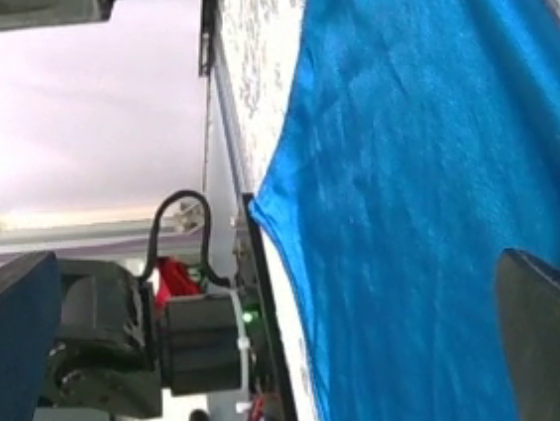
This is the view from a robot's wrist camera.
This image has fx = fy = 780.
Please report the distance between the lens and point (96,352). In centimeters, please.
44.9 cm
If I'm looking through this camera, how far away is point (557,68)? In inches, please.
5.5 in
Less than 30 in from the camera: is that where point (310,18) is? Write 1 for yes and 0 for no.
1
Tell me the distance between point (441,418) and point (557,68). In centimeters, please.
11.4 cm
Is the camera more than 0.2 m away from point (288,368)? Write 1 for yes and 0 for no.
1
